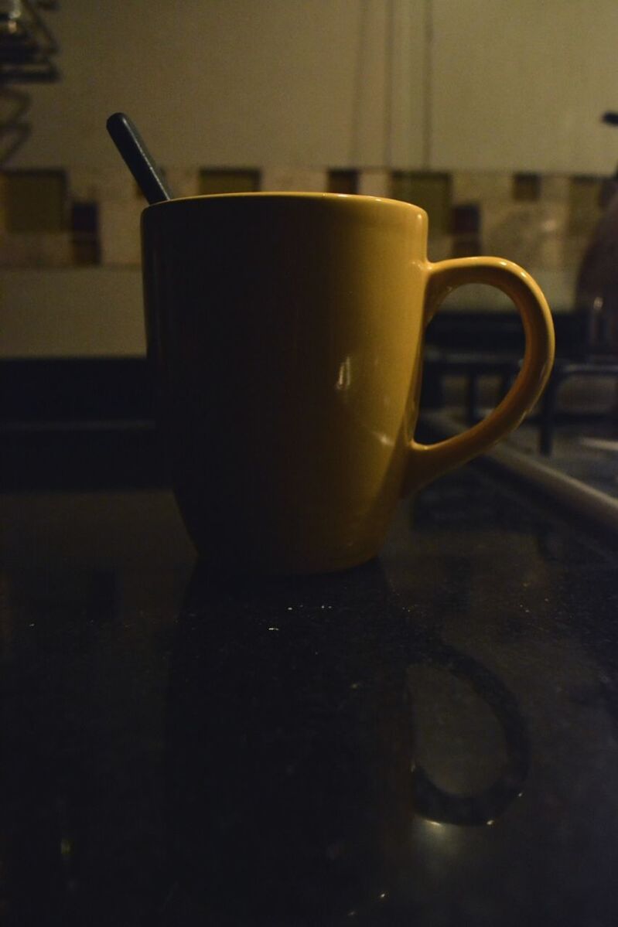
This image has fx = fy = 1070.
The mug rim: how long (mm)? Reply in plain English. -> The real-world length of the mug rim comes to approximately 79 mm.
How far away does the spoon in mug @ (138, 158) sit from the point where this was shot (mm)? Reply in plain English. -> The z-distance from the camera to the spoon in mug @ (138, 158) is 340 mm.
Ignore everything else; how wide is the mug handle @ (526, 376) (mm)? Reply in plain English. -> From the image, the width of the mug handle @ (526, 376) is estimated at 41 mm.
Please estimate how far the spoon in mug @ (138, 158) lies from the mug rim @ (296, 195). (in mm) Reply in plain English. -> The spoon in mug @ (138, 158) and the mug rim @ (296, 195) sit about 69 mm from each other.
